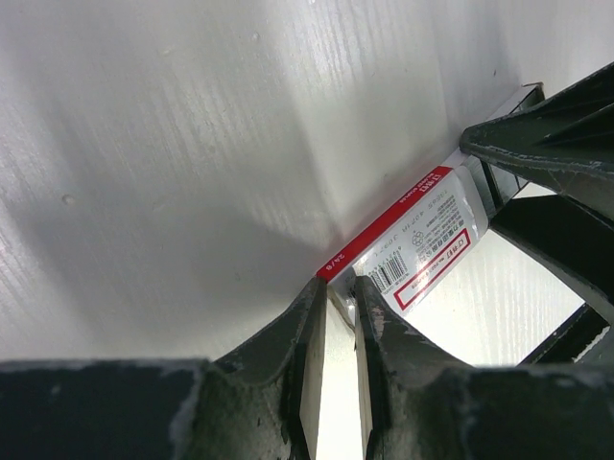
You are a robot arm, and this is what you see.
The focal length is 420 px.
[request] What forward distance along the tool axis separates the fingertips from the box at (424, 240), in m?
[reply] 0.019 metres
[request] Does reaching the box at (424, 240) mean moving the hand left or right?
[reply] right
